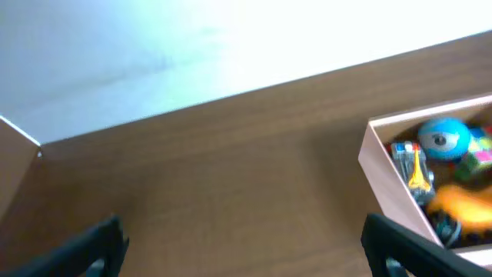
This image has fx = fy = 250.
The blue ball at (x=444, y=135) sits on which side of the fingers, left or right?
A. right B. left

A

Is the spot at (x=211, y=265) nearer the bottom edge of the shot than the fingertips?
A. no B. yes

B

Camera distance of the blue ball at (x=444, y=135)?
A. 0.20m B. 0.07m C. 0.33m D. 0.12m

C

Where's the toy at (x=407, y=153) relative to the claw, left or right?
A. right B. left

A

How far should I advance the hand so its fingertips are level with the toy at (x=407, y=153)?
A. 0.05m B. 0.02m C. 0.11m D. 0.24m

D

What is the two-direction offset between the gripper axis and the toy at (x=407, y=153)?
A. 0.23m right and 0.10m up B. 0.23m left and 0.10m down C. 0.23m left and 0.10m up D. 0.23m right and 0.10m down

D

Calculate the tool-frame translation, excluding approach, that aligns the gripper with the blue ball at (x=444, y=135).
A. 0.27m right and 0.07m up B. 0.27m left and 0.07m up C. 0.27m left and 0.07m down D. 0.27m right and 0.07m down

D

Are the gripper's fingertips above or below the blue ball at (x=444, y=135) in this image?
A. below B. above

A

